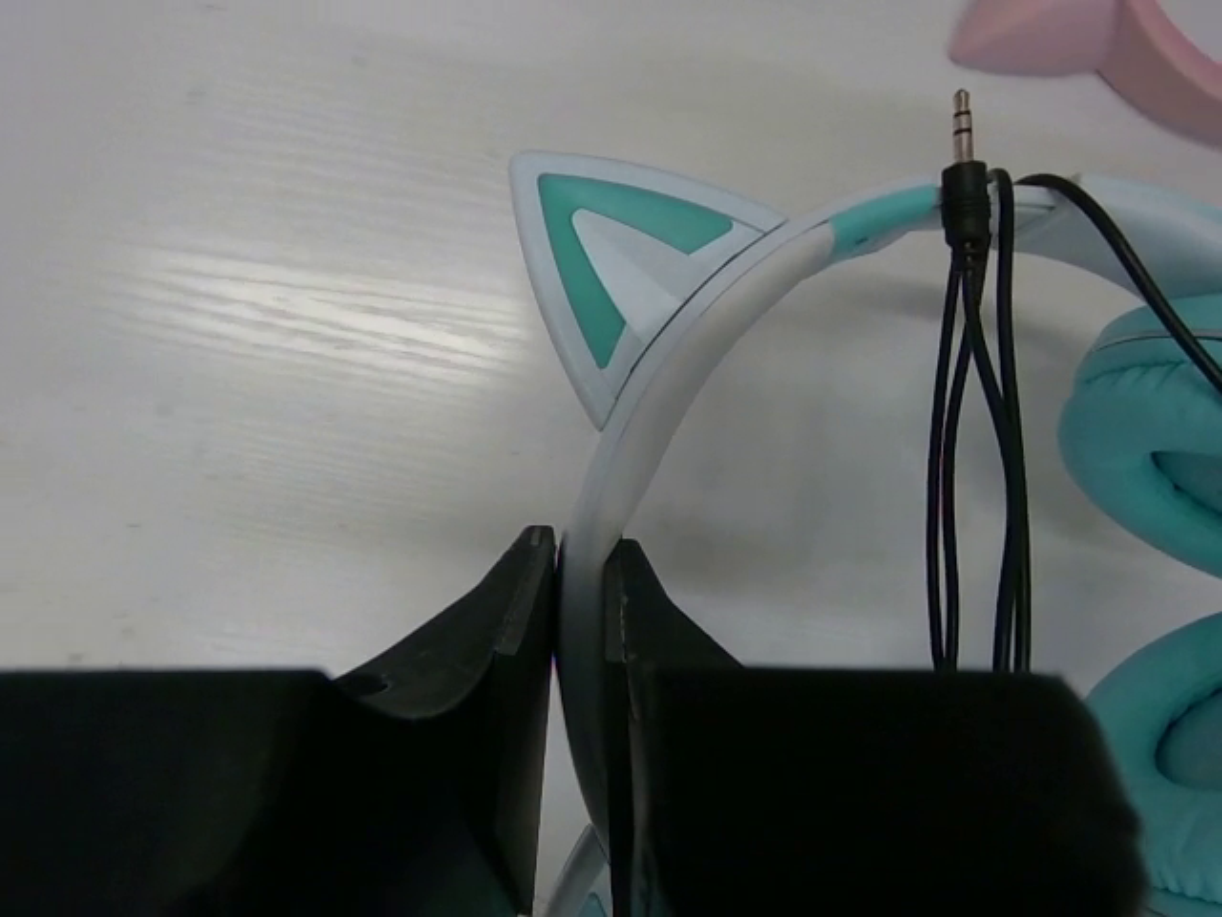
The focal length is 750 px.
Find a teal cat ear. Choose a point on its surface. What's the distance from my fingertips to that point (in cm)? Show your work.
Where the fingertips would meet: pixel (580, 549), depth ≈ 14.9 cm
Teal cat ear: pixel (621, 239), depth ≈ 13.5 cm
Forward = object depth - fingertip depth = 13.5 - 14.9 = -1.4 cm
Right of the fingertips ≈ 0.8 cm
Down from the fingertips ≈ -5.7 cm
Distance = sqrt(forward^2 + right^2 + down^2) = sqrt((-1.4)^2 + 0.8^2 + (-5.7)^2) = 5.9 cm
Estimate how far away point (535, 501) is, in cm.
25.3
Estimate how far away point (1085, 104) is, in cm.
26.1
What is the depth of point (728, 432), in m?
0.258
